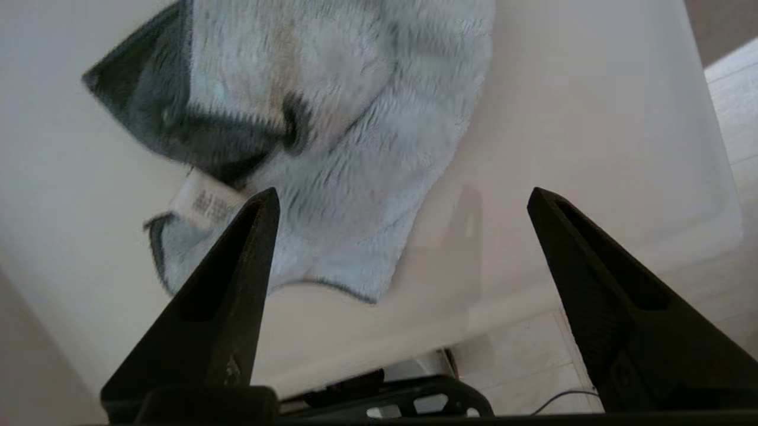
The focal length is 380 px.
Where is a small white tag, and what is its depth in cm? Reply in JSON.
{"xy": [204, 203], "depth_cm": 16.2}
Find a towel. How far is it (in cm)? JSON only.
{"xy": [306, 96], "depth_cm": 15.2}
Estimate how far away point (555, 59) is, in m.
0.162
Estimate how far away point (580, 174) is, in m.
0.172
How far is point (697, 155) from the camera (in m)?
0.161
